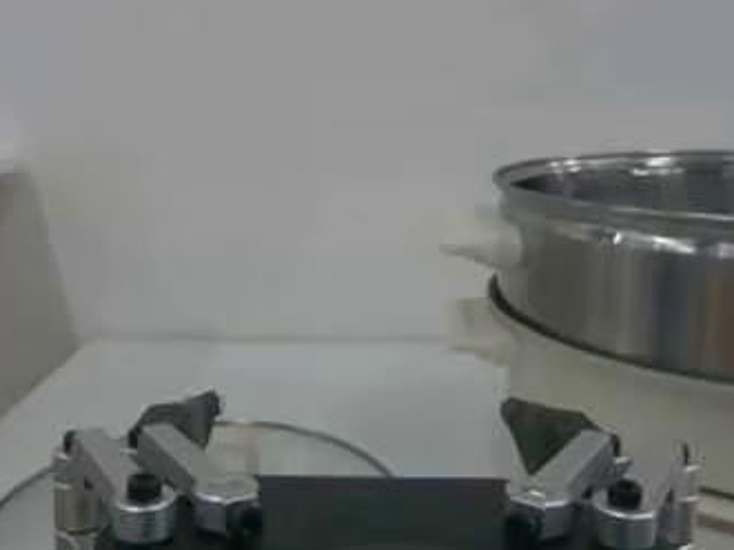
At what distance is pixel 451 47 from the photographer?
2.390 ft

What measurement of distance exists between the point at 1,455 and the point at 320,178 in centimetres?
39.4

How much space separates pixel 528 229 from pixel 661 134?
0.41 m

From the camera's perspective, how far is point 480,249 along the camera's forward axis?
16.40 inches

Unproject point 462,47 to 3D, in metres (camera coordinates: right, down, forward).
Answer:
(0.095, -0.229, 0.728)

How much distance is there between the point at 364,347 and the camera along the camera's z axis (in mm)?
773

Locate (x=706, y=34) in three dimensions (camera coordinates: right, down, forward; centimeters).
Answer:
(33.2, -23.6, 71.2)

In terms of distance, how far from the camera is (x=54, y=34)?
2.436ft

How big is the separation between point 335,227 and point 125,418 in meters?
0.29

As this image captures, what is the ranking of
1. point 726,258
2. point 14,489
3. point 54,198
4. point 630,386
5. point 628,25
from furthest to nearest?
point 54,198 > point 628,25 > point 14,489 > point 630,386 > point 726,258

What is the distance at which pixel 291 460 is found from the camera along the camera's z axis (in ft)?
1.86

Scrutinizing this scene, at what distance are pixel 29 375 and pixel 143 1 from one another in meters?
0.45

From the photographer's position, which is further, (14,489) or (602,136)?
(602,136)

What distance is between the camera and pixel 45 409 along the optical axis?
2.156 feet

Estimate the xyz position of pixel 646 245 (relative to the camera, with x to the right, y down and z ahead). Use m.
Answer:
(0.128, -0.014, 0.340)

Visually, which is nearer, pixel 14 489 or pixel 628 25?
pixel 14 489

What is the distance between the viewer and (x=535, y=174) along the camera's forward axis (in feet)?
1.68

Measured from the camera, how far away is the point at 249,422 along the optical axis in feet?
2.03

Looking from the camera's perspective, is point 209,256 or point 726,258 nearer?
point 726,258

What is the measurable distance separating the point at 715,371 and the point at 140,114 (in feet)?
2.03

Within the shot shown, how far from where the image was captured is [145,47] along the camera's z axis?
2.434 feet

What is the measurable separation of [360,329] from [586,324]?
443 mm

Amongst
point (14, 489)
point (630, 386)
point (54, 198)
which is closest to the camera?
point (630, 386)
